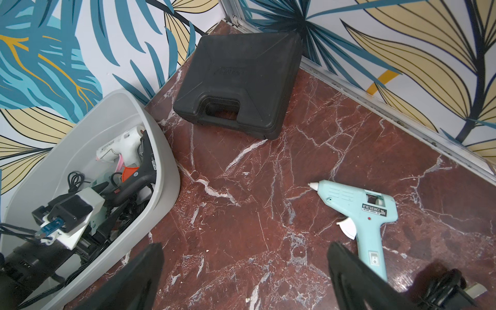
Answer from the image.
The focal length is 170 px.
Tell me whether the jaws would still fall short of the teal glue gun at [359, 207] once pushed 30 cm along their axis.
No

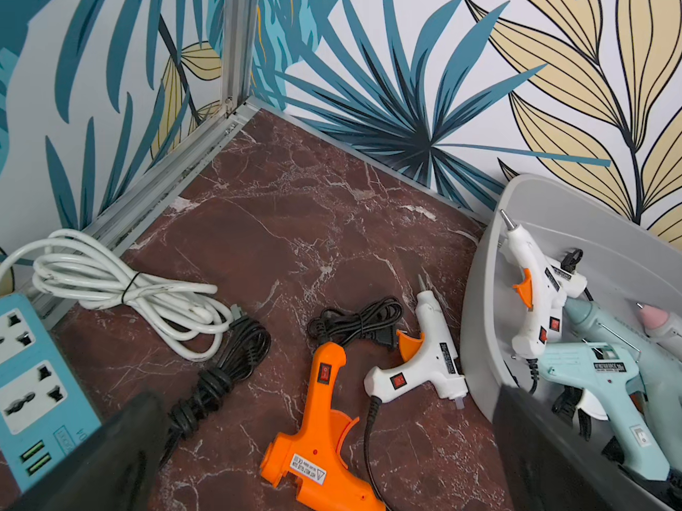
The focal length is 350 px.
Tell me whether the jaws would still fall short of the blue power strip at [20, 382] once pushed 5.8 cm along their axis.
Yes

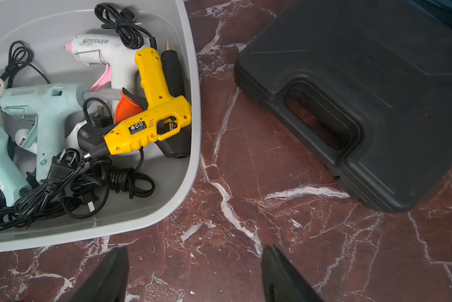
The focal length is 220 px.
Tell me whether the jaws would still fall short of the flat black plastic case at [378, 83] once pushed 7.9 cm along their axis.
Yes

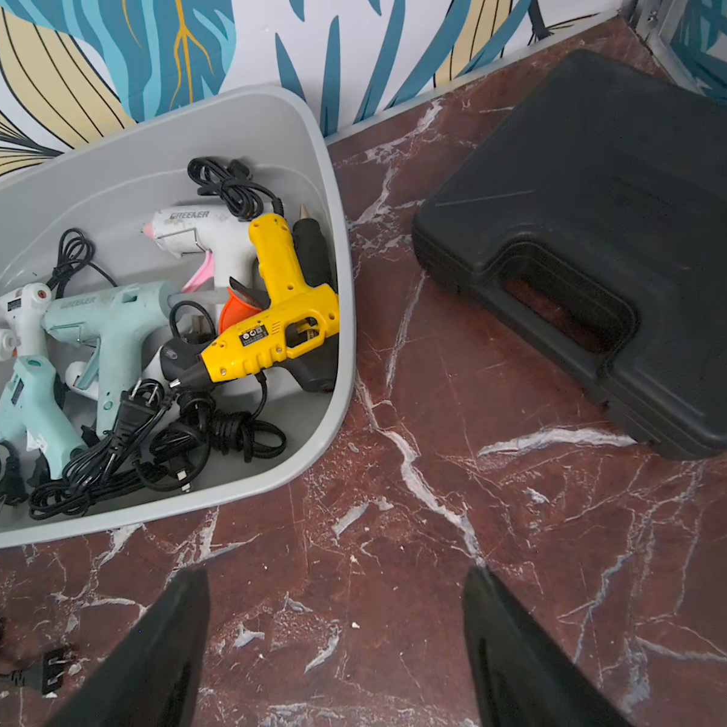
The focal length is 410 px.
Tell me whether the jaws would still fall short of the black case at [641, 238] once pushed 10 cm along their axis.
Yes

